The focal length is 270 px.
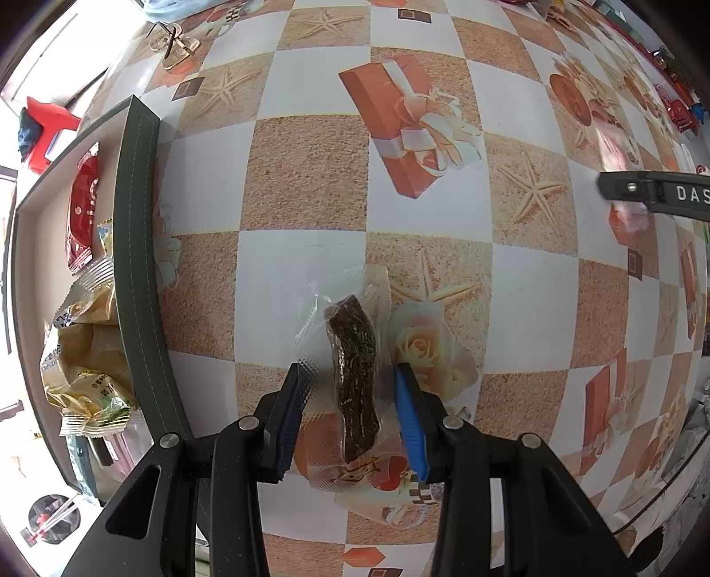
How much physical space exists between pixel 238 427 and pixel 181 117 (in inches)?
7.45

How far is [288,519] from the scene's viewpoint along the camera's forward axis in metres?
0.135

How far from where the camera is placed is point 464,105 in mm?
120

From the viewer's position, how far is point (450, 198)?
0.407 feet

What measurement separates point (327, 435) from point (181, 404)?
9.3 cm

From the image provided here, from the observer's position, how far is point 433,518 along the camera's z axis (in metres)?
0.132

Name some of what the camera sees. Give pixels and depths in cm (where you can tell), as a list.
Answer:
- red packet (82,209)
- dark brown dried strip (355,382): 11.0 cm
- patterned checkered worktop (310,177): 12.6 cm

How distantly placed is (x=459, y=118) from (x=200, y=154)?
0.502 feet

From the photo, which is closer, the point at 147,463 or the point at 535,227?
the point at 147,463

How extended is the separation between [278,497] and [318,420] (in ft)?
0.238

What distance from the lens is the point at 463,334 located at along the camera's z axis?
0.127 m

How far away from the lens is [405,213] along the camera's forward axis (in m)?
0.125

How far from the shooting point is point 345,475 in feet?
0.418

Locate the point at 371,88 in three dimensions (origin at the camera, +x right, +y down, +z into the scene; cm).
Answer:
(1.2, -12.4, 12.2)

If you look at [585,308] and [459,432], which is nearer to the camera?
[459,432]

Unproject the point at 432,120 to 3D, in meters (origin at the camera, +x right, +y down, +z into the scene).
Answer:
(0.045, -0.101, 0.122)

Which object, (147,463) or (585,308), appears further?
(585,308)

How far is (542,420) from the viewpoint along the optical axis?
0.126 metres
